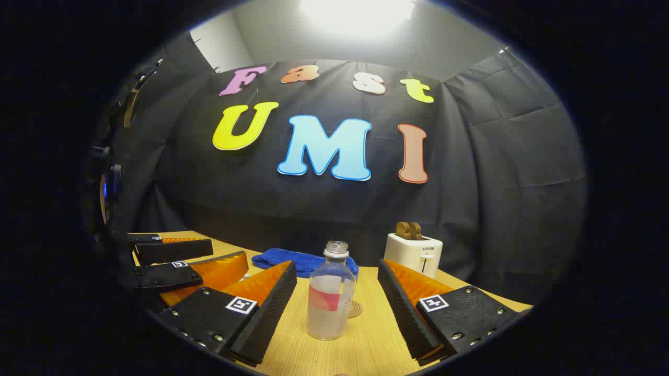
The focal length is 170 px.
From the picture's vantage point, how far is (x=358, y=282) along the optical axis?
0.414 metres

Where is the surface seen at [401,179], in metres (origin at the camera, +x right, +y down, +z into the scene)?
(0.249, -0.055, 0.594)

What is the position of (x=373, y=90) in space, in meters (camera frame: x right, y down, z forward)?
(0.190, -0.582, 0.668)

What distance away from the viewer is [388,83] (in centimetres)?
67.8

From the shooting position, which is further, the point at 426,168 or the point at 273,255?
the point at 426,168

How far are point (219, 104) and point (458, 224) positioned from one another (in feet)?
4.596

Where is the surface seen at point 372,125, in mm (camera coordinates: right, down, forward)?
(152, -316, 624)

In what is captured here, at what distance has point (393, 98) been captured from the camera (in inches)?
25.82

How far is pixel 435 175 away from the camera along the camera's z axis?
0.601 meters

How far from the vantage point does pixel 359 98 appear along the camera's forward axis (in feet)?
2.129

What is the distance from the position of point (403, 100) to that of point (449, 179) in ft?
1.592

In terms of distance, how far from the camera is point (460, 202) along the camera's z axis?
1.895 ft

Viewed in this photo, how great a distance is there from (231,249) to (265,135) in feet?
1.765

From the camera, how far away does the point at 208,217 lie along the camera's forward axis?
572 mm

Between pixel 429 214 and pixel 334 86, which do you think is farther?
pixel 334 86

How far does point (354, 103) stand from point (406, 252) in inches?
27.17

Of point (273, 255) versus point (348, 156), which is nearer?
point (273, 255)

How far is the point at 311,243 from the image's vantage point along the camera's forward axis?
559mm

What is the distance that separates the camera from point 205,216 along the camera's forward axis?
1.879 feet

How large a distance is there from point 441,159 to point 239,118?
38.03 inches

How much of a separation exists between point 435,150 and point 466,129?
1.107ft

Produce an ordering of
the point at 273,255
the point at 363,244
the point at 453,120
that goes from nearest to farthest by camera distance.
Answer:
the point at 273,255 < the point at 363,244 < the point at 453,120

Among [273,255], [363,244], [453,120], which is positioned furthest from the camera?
[453,120]
